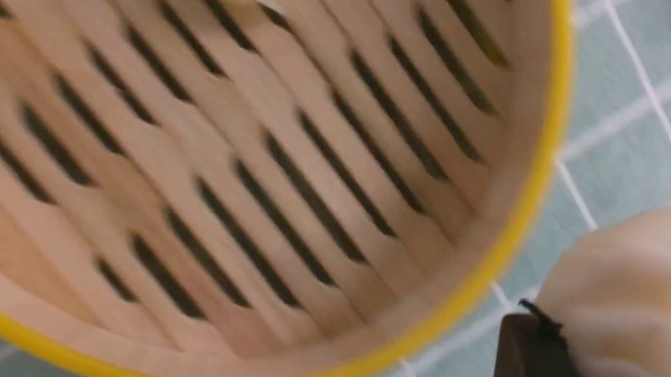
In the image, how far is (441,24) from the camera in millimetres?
230

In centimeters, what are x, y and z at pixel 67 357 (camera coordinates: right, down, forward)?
(-7.5, 4.8, 18.6)

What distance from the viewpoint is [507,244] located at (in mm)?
202

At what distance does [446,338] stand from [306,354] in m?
0.071

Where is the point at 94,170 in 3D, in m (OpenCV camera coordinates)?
(-0.080, -0.006, 0.219)

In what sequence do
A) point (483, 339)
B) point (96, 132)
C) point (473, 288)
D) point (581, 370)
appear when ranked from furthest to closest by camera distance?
point (483, 339)
point (96, 132)
point (473, 288)
point (581, 370)

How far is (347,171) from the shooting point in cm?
23.4

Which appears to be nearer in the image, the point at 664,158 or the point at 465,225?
the point at 465,225

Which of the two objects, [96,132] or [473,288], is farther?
[96,132]

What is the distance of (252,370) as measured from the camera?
20.9cm

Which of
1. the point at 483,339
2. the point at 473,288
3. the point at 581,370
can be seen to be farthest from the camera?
the point at 483,339

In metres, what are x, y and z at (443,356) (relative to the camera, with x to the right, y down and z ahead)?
(0.044, 0.068, 0.265)

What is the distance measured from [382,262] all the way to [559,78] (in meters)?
0.086

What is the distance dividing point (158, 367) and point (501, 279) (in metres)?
0.141

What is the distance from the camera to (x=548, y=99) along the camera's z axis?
8.19 inches

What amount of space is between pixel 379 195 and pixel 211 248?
6.2 centimetres

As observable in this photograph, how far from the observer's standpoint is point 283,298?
236 millimetres

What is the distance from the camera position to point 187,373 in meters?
0.200

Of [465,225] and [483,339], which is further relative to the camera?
[483,339]

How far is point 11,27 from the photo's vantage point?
212mm

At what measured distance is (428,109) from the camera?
0.760 ft

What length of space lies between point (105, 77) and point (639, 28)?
0.209 metres

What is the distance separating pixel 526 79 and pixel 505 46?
0.017m
